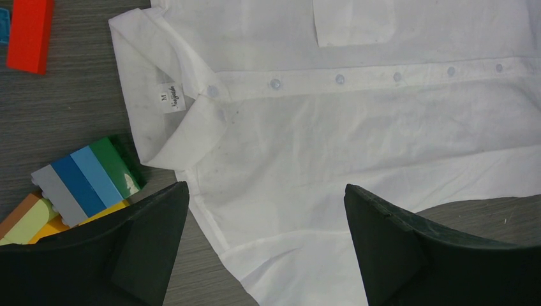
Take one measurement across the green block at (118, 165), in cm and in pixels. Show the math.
Real size ~ 6.2 cm
Endpoints: (102, 139), (136, 192)
Size in pixels = sqrt((136 - 102)**2 + (192 - 139)**2) = 63 px
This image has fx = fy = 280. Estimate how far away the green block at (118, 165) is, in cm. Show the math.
Distance from the camera = focal length * real size / size in pixels = 280 * 6.2 / 63 = 27.6 cm
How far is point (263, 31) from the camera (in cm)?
31.9
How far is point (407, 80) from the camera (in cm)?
37.4
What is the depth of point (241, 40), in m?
0.313
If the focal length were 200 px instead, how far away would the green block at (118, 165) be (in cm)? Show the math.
Distance from the camera = focal length * real size / size in pixels = 200 * 6.2 / 63 = 19.7 cm
